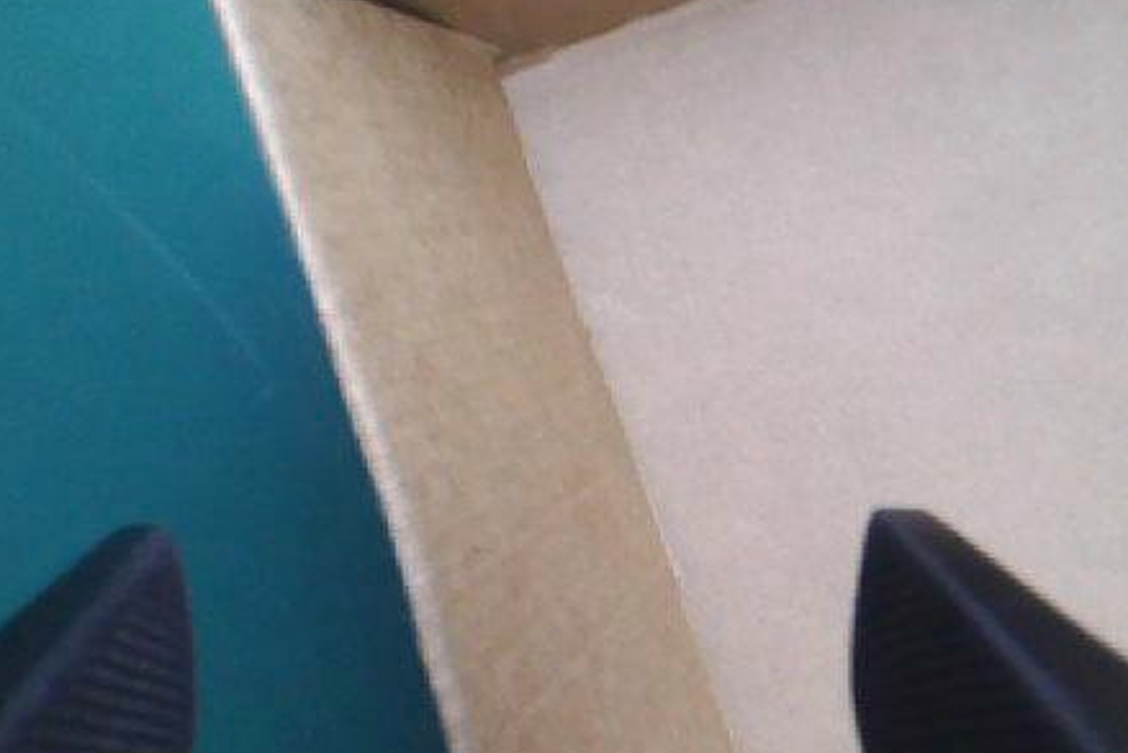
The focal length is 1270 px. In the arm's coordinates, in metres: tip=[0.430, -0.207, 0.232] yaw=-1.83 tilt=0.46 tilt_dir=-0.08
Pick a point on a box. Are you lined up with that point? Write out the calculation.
Box: pixel (797, 127)
Going straight down, the gripper lands at: (587, 486)
Offset right in the image ~ 0.046 m
Offset up in the image ~ 0.074 m
Image right, in the arm's axes = (cos(yaw), sin(yaw)) = (cos(-1.83), sin(-1.83)) = (-0.256, -0.967)
Image up, in the arm's axes = (-sin(yaw), cos(yaw)) = (0.967, -0.256)
Move = offset right * image right + offset up * image up = 0.046 * (-0.256, -0.967) + 0.074 * (0.967, -0.256) = (0.060, -0.063) m
Target = tip + move = (0.430, -0.207) + (0.060, -0.063) = (0.490, -0.270) m
Length of the move = sqrt(0.060**2 + (-0.063)**2) = 0.087 m
Lined up (within 0.02 m)? 0.087 >= 0.02, so no
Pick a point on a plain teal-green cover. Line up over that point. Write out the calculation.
Plain teal-green cover: pixel (11, 327)
Going straight down, the gripper lands at: (587, 486)
Offset right in the image ~ -0.130 m
Offset up in the image ~ 0.039 m
Image right, in the arm's axes = (cos(yaw), sin(yaw)) = (cos(-1.83), sin(-1.83)) = (-0.256, -0.967)
Image up, in the arm's axes = (-sin(yaw), cos(yaw)) = (0.967, -0.256)
Move = offset right * image right + offset up * image up = -0.130 * (-0.256, -0.967) + 0.039 * (0.967, -0.256) = (0.071, 0.116) m
Target = tip + move = (0.430, -0.207) + (0.071, 0.116) = (0.501, -0.091) m
Length of the move = sqrt(0.071**2 + 0.116**2) = 0.136 m
Lined up before moving (within 0.02 m)? 0.136 >= 0.02, so no
